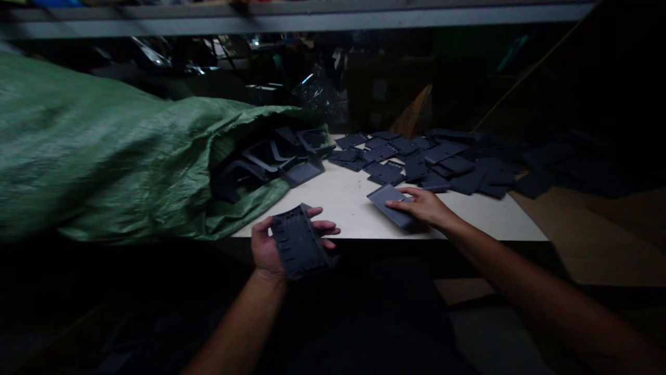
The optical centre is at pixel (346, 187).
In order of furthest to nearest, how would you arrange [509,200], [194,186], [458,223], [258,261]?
[509,200] → [194,186] → [458,223] → [258,261]

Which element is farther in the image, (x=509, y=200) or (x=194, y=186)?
(x=509, y=200)

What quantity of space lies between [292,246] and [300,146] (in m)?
0.473

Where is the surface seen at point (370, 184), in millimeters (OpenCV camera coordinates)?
(77, -13, 524)

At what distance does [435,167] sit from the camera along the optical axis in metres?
0.502

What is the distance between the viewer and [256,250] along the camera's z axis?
25.8 cm

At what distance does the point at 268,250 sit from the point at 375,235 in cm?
24.3

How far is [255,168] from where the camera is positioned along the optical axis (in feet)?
1.622

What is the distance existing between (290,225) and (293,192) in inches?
9.53

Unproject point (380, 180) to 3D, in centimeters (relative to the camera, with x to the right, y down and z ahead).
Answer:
(11.1, -3.1, 53.0)

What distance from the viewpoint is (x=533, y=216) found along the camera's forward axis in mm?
430

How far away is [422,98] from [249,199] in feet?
2.159

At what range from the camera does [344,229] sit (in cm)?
41.4

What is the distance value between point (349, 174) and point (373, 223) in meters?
0.235

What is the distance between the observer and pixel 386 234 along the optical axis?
0.404 metres

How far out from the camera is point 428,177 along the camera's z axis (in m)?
0.496

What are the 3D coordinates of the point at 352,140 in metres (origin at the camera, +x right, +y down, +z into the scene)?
(0.026, -0.270, 0.700)

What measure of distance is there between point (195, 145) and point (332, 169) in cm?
36.3

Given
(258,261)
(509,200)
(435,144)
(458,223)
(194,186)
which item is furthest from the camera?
(435,144)

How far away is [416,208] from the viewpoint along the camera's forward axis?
1.094 feet

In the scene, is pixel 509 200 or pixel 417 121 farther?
pixel 417 121

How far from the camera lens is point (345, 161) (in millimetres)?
600

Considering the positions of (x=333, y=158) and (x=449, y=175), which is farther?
(x=333, y=158)
